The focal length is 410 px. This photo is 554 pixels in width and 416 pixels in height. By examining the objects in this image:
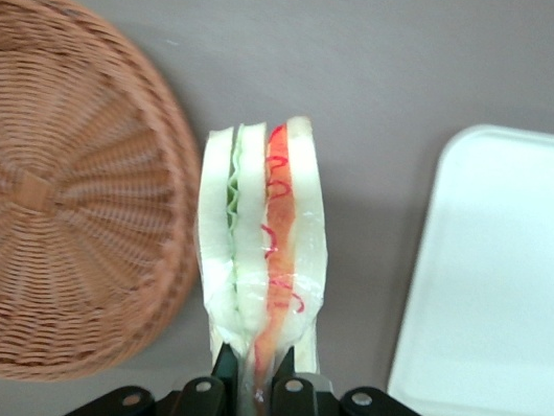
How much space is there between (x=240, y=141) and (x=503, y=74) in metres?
0.239

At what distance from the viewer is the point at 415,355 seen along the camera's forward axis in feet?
1.157

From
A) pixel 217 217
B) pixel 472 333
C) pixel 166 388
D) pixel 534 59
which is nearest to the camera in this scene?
pixel 217 217

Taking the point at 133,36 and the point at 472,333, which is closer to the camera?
the point at 133,36

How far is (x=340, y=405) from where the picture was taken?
107mm

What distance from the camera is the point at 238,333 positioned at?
0.438ft

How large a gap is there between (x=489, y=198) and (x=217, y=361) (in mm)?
277

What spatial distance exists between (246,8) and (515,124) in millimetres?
227

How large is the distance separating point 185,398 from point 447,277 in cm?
28.5

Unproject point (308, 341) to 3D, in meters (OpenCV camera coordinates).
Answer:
(0.011, 0.046, 0.137)

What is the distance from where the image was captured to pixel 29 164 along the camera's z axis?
0.332m

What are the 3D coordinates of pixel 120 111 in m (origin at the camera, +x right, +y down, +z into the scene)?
(-0.119, -0.074, 0.317)

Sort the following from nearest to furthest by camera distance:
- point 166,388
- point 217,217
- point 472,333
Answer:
point 217,217
point 472,333
point 166,388

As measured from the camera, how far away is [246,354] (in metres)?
0.131

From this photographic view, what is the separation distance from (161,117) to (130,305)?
6.38 inches

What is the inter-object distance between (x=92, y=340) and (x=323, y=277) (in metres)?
0.263

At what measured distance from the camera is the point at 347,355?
1.182ft

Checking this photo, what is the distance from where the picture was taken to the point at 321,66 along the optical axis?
0.316 meters

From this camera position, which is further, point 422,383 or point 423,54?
point 422,383

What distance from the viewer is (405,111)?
1.042 feet

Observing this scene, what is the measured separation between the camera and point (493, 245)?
33.0 cm

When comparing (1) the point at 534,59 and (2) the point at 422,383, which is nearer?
(1) the point at 534,59

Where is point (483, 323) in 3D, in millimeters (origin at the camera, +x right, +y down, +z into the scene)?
(181, 101, 343)
